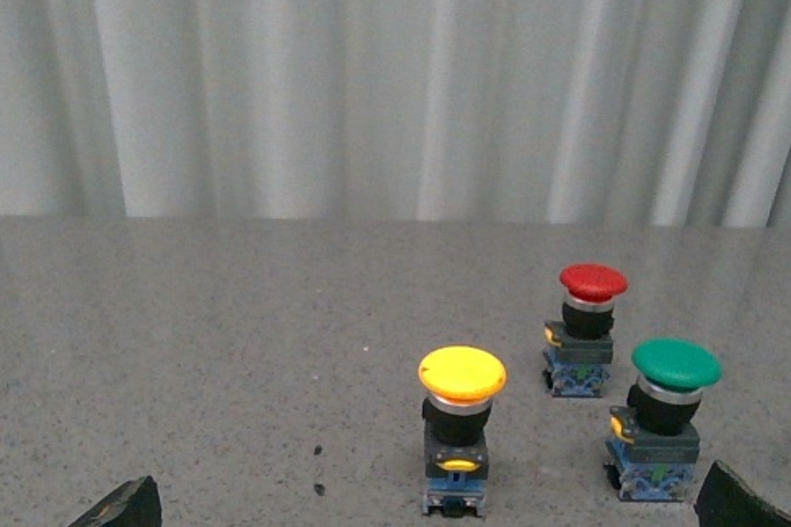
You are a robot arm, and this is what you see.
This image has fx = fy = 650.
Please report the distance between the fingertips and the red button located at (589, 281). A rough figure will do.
~30 centimetres
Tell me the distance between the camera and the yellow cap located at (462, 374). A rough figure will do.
~29 centimetres
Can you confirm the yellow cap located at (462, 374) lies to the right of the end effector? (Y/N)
Y
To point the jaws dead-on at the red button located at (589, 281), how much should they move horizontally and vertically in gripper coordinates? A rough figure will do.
right: 12 centimetres, then down: 8 centimetres
